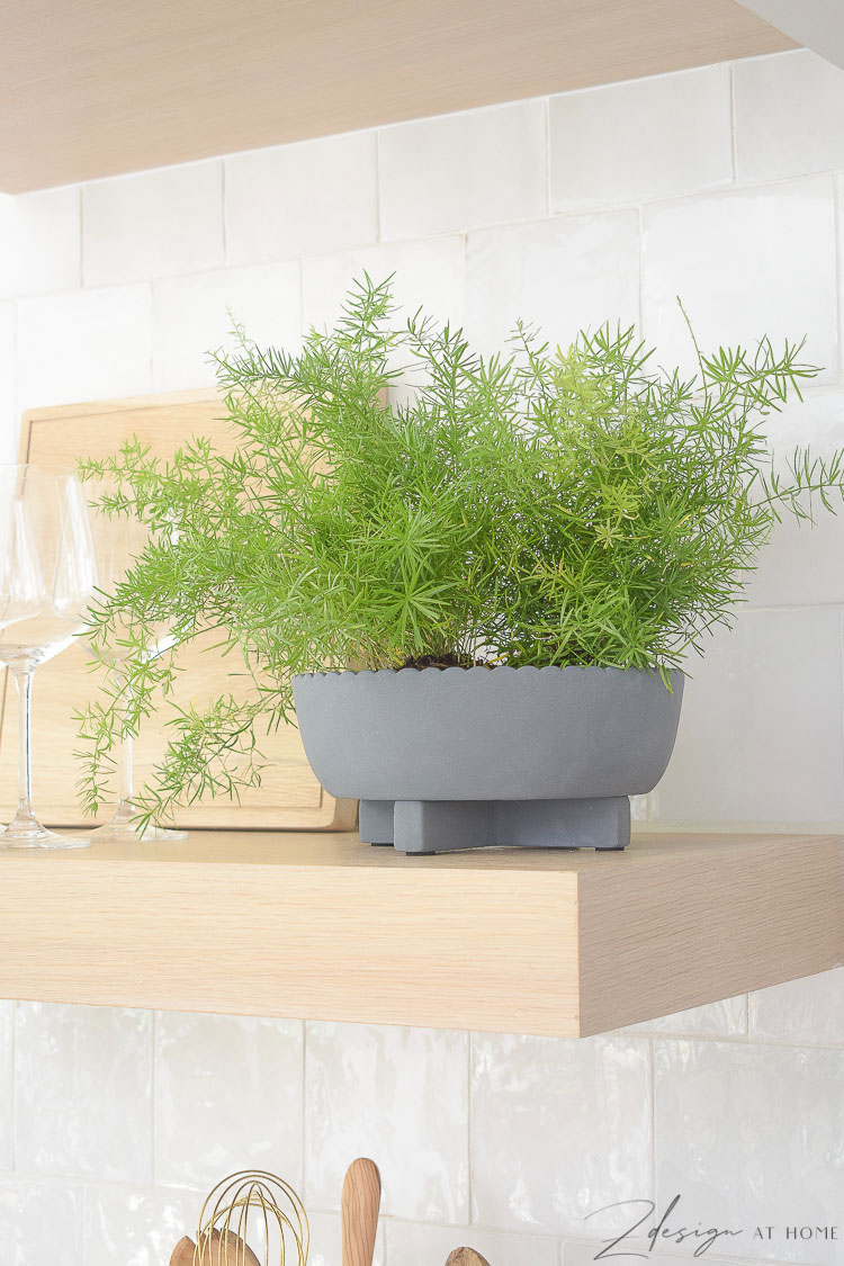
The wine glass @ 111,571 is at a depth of 1.48 meters.
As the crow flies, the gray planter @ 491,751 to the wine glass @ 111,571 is 0.33 meters.
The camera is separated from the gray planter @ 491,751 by 1.30 meters.
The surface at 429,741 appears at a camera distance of 1.30 meters.
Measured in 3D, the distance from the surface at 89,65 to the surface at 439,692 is 0.61 meters.
